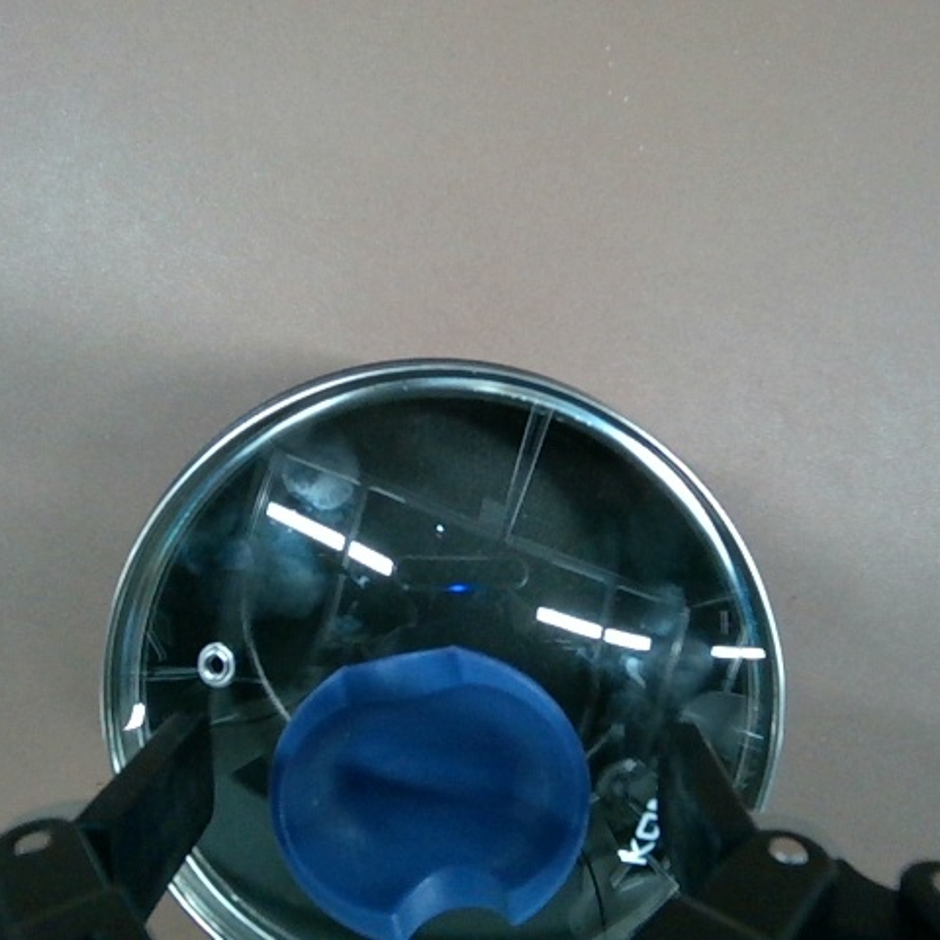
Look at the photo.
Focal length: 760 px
**Question:** Estimate the distance from the fingertips to the blue knob at 431,792. Reply in plain English.
**Answer:** Roughly 2cm.

